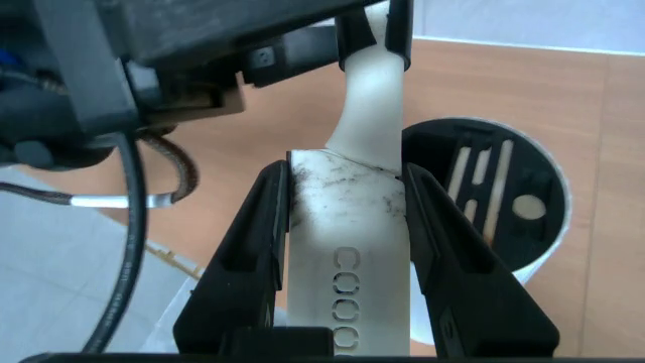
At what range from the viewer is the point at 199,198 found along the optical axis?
58.1 cm

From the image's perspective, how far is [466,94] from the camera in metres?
0.587

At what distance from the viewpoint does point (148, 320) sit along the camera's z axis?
3.963 ft

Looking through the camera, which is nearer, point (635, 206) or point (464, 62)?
point (635, 206)

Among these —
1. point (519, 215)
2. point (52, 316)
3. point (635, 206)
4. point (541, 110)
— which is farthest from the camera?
point (52, 316)

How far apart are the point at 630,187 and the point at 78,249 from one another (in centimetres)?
122.3

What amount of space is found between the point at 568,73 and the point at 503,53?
11.8 cm

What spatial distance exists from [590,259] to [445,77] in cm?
39.0

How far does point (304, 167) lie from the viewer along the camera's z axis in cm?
12.4

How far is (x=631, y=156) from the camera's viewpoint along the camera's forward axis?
442 mm

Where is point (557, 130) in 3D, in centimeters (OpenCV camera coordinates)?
(36.0, -7.5, 49.4)

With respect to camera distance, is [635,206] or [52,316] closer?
[635,206]

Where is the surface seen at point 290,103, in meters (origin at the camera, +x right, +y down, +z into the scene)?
(-0.061, -0.161, 0.688)

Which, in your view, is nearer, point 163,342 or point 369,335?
point 369,335

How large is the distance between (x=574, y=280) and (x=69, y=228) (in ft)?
3.662

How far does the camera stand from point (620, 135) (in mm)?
463

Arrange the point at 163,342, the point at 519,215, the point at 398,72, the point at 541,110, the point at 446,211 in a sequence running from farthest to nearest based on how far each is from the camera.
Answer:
1. the point at 163,342
2. the point at 541,110
3. the point at 519,215
4. the point at 398,72
5. the point at 446,211

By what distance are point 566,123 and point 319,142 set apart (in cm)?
38.9

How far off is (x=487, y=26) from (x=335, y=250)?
670 mm

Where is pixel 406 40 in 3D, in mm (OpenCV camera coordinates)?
(36, -58, 137)

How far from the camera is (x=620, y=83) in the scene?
20.38 inches

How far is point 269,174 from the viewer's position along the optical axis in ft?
0.384

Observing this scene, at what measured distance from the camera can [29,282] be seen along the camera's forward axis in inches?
33.59
